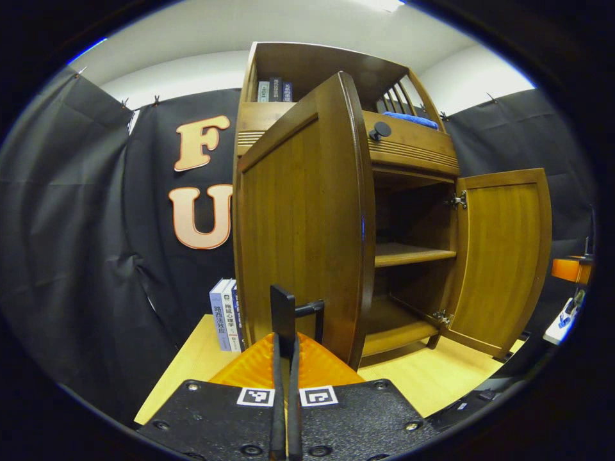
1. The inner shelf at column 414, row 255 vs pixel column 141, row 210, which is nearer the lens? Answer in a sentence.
Between pixel column 141, row 210 and the inner shelf at column 414, row 255, the nearer to the camera turns out to be the inner shelf at column 414, row 255.
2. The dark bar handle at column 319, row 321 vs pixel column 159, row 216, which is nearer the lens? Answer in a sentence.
Between pixel column 159, row 216 and the dark bar handle at column 319, row 321, the nearer to the camera turns out to be the dark bar handle at column 319, row 321.
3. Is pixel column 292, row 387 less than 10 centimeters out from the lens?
yes
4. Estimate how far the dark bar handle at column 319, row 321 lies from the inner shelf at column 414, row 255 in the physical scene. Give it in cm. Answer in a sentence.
The vector from the inner shelf at column 414, row 255 to the dark bar handle at column 319, row 321 has a length of 41.2 centimeters.
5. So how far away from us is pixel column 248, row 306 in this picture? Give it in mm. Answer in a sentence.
Looking through the camera, pixel column 248, row 306 is about 317 millimeters away.
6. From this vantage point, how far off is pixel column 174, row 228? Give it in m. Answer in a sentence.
Measured from the camera, pixel column 174, row 228 is 0.794 meters away.
